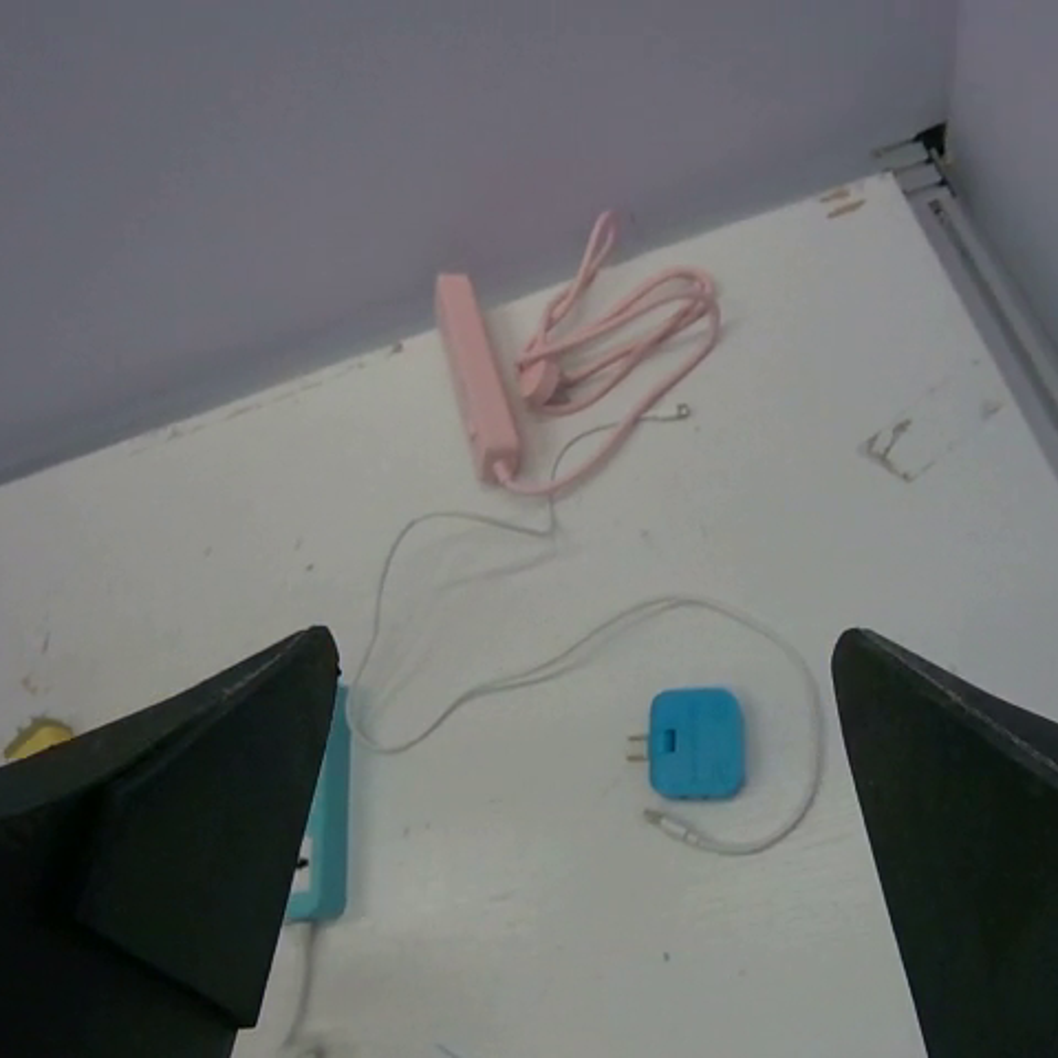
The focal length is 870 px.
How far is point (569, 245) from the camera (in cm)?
76.7
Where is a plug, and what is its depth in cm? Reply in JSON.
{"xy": [693, 743], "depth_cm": 51.8}
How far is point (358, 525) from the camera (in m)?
0.692
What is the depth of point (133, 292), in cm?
73.3
